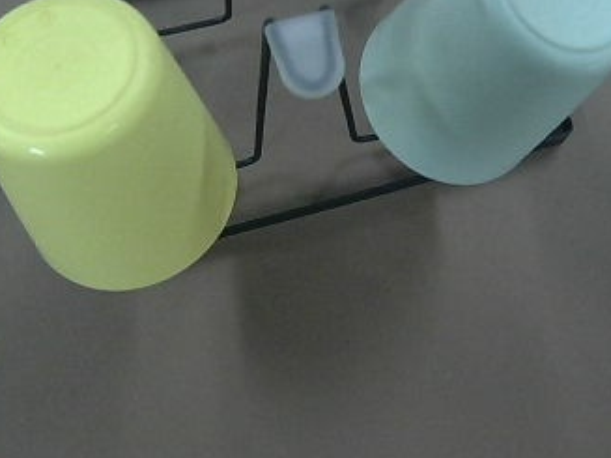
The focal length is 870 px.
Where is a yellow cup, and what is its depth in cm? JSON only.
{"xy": [105, 141], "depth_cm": 23.1}
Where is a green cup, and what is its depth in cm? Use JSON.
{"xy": [503, 47], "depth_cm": 23.7}
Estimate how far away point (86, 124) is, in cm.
22.9
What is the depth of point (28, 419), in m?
0.389
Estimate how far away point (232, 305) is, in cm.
39.8
